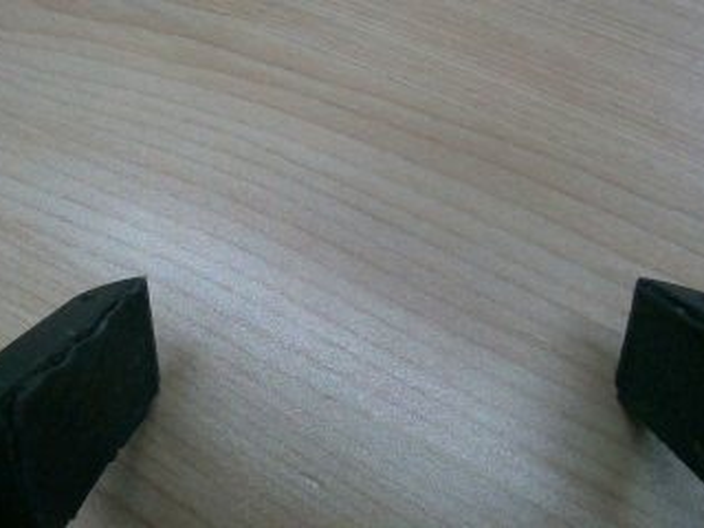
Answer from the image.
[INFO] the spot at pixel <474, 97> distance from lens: 5.1 inches
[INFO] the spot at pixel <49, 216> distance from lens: 4.4 inches
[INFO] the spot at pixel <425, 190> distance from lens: 4.6 inches
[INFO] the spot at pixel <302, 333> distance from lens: 3.9 inches
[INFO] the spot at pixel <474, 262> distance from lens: 4.2 inches
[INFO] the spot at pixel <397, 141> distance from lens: 4.8 inches
